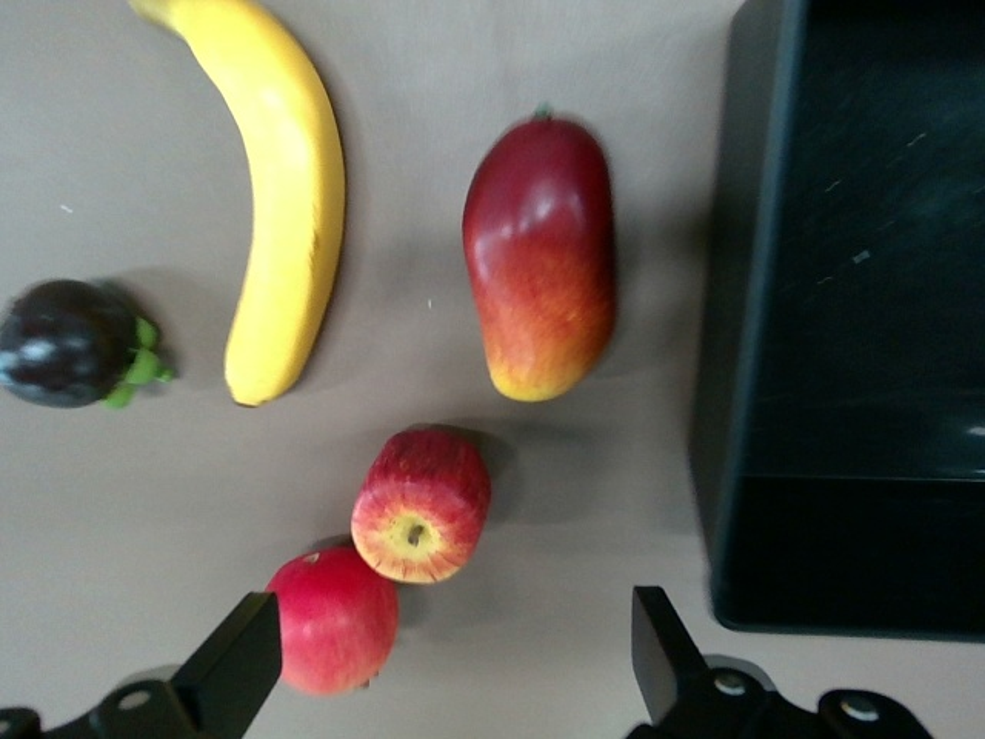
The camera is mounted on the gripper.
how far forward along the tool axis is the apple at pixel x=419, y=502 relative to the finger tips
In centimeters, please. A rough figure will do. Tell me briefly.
I'd say 11cm.

